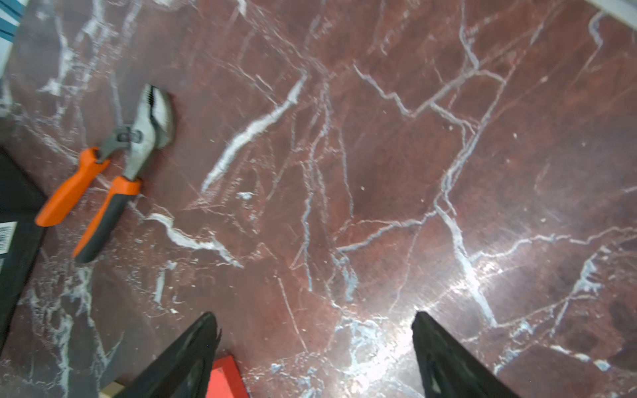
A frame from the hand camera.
Query: Q: how far are the fingertips from the red block (mm)? A rough figure will do.
Result: 158
